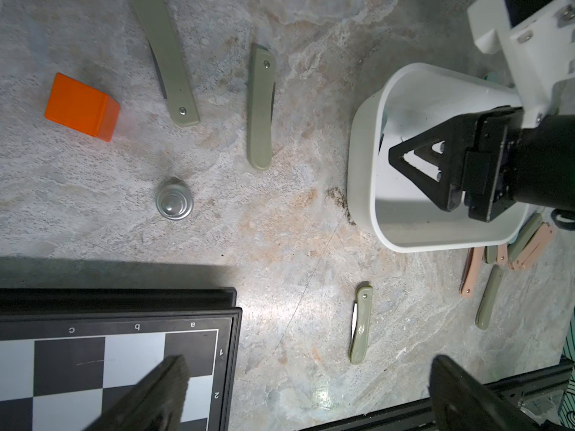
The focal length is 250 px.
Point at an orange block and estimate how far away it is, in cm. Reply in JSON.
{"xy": [81, 107], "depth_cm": 16.5}
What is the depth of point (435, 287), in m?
0.37
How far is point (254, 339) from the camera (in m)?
0.27
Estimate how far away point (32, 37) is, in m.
0.17
